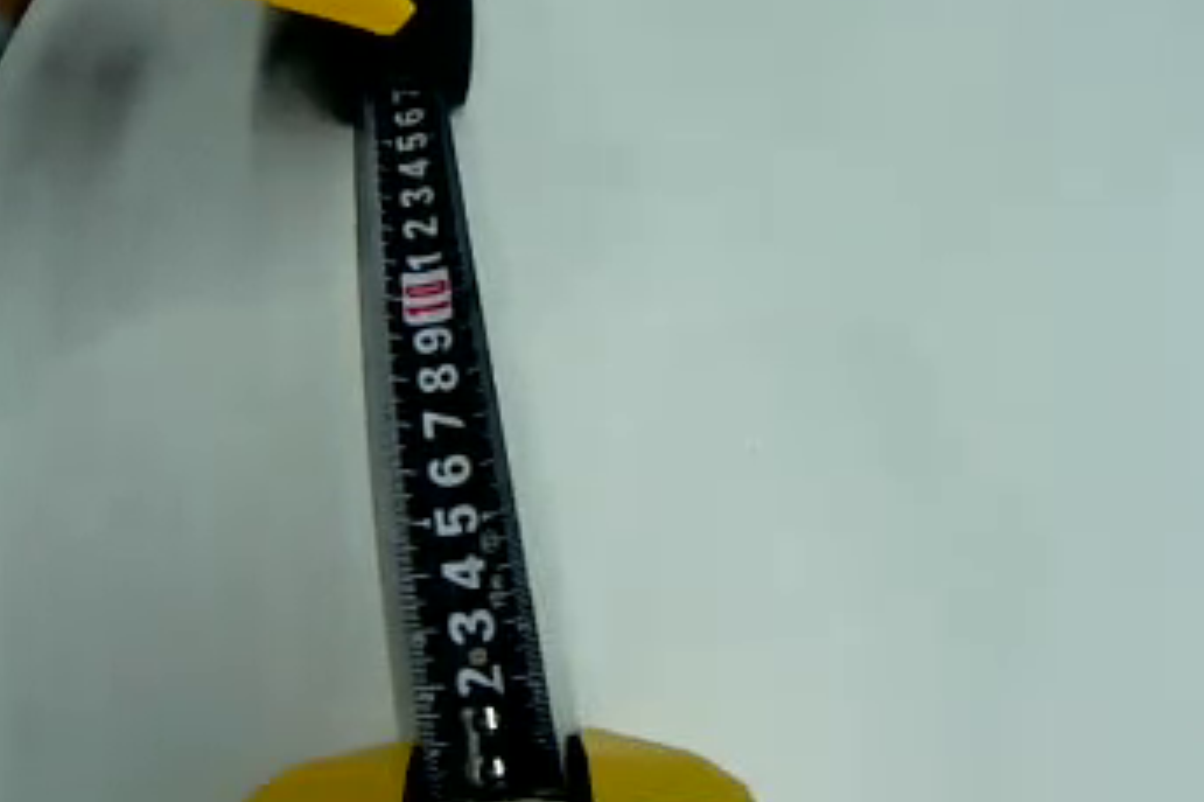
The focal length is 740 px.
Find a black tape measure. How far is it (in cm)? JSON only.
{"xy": [488, 747], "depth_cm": 11.3}
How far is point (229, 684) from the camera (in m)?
0.14
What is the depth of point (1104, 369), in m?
0.17
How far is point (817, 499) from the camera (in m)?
0.15
